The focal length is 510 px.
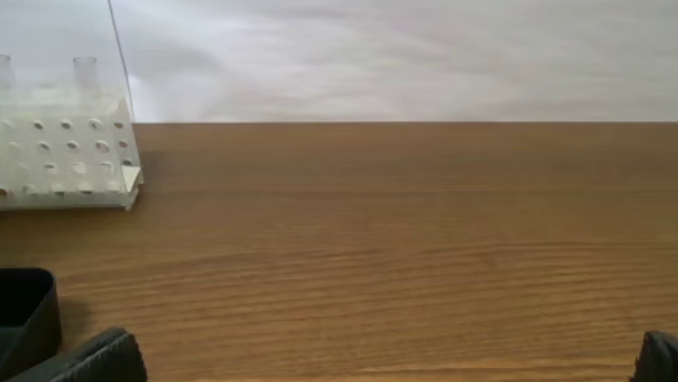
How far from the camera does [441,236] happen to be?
43.1cm

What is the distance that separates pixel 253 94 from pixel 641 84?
0.49 metres

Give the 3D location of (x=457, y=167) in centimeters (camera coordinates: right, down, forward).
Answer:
(12.7, -2.5, 53.9)

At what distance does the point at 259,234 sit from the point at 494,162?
27.2cm

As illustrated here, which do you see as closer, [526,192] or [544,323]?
[544,323]

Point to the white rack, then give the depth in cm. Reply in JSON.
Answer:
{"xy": [17, 161], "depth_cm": 43.6}

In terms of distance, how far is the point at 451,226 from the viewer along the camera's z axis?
44.3 centimetres

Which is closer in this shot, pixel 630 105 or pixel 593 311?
pixel 593 311

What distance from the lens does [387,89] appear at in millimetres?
620

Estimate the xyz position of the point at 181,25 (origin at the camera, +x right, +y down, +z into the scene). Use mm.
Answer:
(-169, -179, 575)

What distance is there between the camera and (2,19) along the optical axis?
564mm

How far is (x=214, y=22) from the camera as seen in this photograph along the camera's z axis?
0.57 metres

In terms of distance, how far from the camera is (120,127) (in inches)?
17.71

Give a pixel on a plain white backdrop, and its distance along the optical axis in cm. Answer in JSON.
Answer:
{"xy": [435, 13], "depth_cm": 57.2}

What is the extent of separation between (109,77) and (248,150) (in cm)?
18.0

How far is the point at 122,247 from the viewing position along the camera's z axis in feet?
1.38

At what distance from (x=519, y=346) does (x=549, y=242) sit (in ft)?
0.43

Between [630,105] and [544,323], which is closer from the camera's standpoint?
[544,323]

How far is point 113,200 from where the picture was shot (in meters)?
0.46
